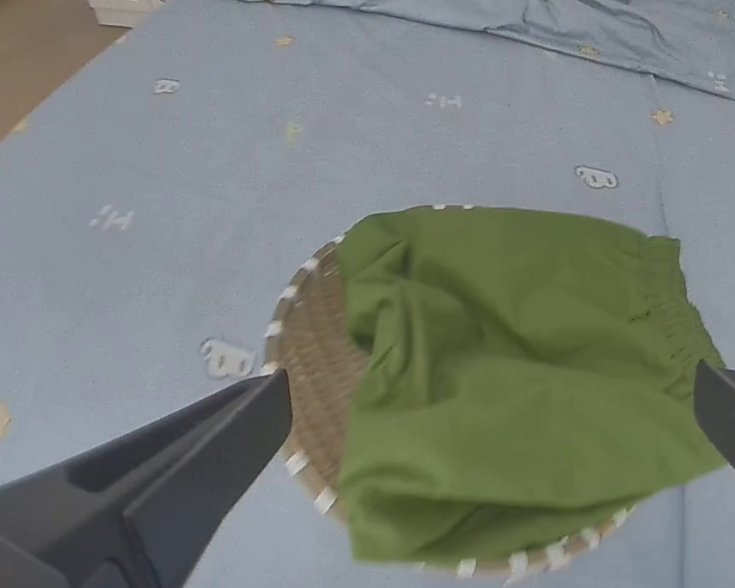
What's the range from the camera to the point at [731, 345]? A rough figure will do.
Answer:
~0.34 metres.
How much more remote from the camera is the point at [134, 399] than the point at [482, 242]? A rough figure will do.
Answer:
~0.07 metres.
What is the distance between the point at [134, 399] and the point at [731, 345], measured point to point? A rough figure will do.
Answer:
~0.53 metres.
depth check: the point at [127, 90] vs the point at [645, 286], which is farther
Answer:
The point at [127, 90].
